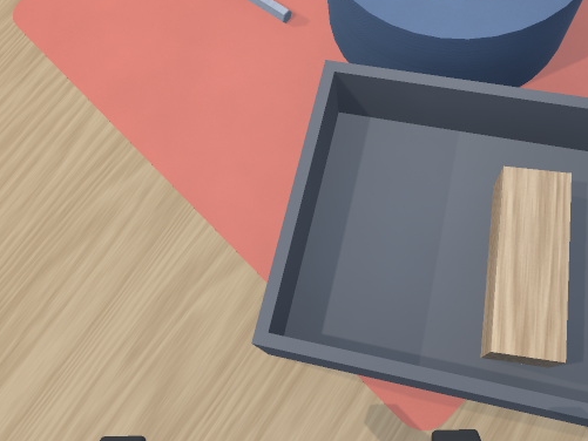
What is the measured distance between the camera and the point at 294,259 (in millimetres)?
219

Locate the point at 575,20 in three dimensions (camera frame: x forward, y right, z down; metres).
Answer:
(0.262, 0.132, -0.094)

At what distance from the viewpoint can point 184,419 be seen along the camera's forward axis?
0.738 feet

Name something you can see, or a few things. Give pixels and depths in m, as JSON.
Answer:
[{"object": "tray", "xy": [425, 246], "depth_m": 0.232}, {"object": "block", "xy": [528, 268], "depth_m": 0.204}]

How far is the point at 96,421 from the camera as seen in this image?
0.752 feet

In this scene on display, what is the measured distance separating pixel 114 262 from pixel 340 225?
10.1 centimetres

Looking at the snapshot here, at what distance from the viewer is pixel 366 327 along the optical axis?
0.224 metres

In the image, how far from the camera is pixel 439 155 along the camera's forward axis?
245 mm

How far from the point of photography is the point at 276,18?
0.284 metres

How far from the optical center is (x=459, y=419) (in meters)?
0.211

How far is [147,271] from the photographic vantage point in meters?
0.248

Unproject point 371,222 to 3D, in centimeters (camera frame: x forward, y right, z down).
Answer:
(23.9, 3.3, 0.1)
